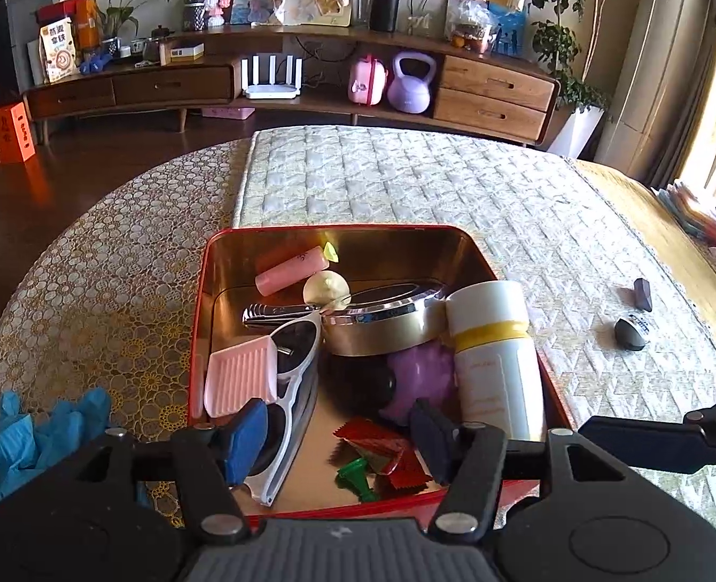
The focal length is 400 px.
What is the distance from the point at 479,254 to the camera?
0.267 metres

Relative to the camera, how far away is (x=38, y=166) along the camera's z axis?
138.3 centimetres

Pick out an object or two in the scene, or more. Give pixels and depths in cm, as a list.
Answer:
- purple toy (422, 376): 20.1 cm
- purple block (641, 294): 34.9 cm
- round metal tin (378, 321): 21.0 cm
- red tin (344, 233): 27.1 cm
- pink tube (290, 270): 27.4 cm
- pink ribbed soap dish (240, 376): 21.4 cm

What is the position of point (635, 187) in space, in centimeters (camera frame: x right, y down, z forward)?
(51.7, -19.8, 59.7)

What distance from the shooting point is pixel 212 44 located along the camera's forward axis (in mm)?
1426

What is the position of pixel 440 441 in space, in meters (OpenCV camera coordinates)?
(0.023, 0.042, 0.105)

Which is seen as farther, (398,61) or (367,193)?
(398,61)

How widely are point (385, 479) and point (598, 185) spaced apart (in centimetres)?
60.2

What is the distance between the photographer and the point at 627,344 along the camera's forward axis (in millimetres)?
300

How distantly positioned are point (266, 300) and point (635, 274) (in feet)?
1.352

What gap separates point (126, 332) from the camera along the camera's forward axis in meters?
0.261

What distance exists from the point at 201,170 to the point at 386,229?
0.930 ft

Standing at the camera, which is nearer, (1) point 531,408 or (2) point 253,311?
(1) point 531,408

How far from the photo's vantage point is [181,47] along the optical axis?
136.7 centimetres

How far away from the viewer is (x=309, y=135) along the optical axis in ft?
1.602

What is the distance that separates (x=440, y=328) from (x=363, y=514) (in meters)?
0.109

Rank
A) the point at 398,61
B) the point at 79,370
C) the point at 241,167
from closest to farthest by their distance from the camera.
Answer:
1. the point at 79,370
2. the point at 241,167
3. the point at 398,61

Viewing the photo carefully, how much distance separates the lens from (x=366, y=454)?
0.649 ft
